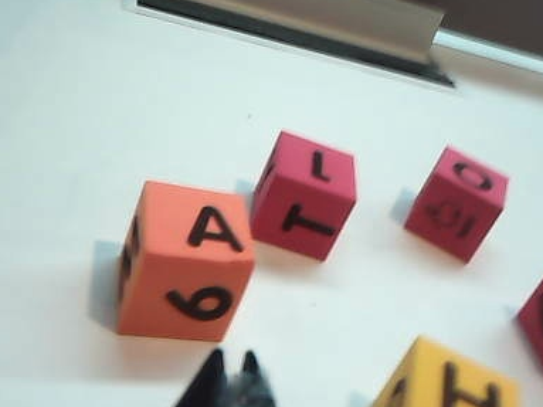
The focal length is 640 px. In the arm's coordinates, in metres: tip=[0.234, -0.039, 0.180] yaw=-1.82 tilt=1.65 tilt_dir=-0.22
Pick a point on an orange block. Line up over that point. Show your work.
Orange block: pixel (183, 260)
Where the gripper would land: below the picture
Gap right in the picture ~ -0.009 m
Gap up in the picture ~ 0.157 m
Picture right, in the arm's axes = (cos(yaw), sin(yaw)) = (cos(-1.82), sin(-1.82)) = (-0.247, -0.969)
Picture up, in the arm's axes = (-sin(yaw), cos(yaw)) = (0.969, -0.247)
Move = gap right * picture right + gap up * picture up = -0.009 * (-0.247, -0.969) + 0.157 * (0.969, -0.247) = (0.154, -0.030) m
Goal = tip + move = (0.234, -0.039) + (0.154, -0.030) = (0.388, -0.069) m
Length of the move = sqrt(0.154**2 + (-0.030)**2) = 0.157 m
Lined up already (within 0.02 m)? 0.157 >= 0.02, so no
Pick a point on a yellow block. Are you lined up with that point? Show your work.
Yellow block: pixel (448, 404)
Where the gripper would land: below the picture
Gap right in the picture ~ 0.109 m
Gap up in the picture ~ 0.120 m
Picture right, in the arm's axes = (cos(yaw), sin(yaw)) = (cos(-1.82), sin(-1.82)) = (-0.247, -0.969)
Picture up, in the arm's axes = (-sin(yaw), cos(yaw)) = (0.969, -0.247)
Move = gap right * picture right + gap up * picture up = 0.109 * (-0.247, -0.969) + 0.120 * (0.969, -0.247) = (0.089, -0.135) m
Goal = tip + move = (0.234, -0.039) + (0.089, -0.135) = (0.323, -0.174) m
Length of the move = sqrt(0.089**2 + (-0.135)**2) = 0.162 m
Lined up (within 0.02 m)? 0.162 >= 0.02, so no
